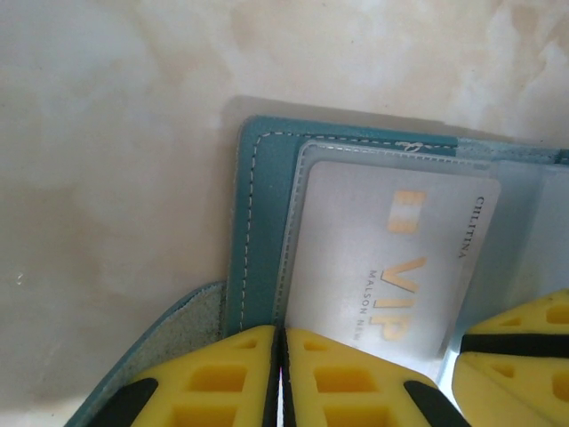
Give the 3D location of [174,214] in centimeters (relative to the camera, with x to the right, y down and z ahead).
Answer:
(-2.3, 0.0, 7.9)

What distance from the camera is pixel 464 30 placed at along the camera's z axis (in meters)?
0.088

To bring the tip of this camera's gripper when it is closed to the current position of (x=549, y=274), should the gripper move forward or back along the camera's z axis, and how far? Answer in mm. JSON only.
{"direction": "forward", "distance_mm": 22}

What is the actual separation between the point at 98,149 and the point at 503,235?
11.0 cm

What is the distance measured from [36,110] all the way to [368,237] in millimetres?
76

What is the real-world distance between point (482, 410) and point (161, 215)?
0.300 ft

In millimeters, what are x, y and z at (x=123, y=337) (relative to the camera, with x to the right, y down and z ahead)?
(-38, 29, 84)

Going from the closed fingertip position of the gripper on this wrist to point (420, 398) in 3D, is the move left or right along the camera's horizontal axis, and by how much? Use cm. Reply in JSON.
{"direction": "right", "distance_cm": 2.3}

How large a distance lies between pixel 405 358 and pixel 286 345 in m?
0.045

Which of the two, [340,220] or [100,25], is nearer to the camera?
[100,25]

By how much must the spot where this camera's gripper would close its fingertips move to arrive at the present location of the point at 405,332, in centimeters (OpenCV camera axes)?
(3.6, -0.1, 0.8)

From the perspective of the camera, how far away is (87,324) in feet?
0.264

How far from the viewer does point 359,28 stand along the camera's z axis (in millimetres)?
79

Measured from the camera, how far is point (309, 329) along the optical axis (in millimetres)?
92

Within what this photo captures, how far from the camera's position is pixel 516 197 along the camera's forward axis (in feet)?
0.334

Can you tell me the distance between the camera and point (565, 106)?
106 mm

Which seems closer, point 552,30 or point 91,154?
point 91,154

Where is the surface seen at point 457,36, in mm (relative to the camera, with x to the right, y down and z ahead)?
(45, -46, 87)

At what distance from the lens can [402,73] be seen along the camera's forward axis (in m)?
0.086

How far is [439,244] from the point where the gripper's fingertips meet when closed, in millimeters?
51

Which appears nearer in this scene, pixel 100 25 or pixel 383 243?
pixel 100 25

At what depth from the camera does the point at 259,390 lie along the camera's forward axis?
0.061 m

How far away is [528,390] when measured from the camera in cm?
7.8

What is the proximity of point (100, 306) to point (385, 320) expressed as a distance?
0.242 ft
